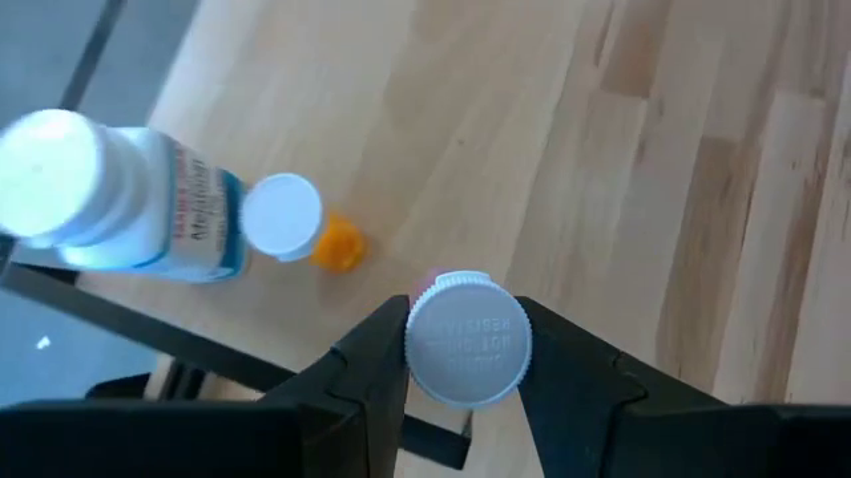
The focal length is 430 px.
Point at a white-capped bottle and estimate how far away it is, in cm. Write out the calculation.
Position in the image: (468, 337)
Opposite edges: (416, 299), (517, 385)
Apparent size = sqrt((517 - 416)^2 + (385 - 299)^2) = 133 px
Real size ≈ 2.7 cm
Depth = focal length * real size / apparent size = 430 * 2.7 / 133 = 8.7 cm
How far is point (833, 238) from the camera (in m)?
0.31
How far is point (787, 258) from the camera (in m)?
0.31
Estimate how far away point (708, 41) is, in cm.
34.5
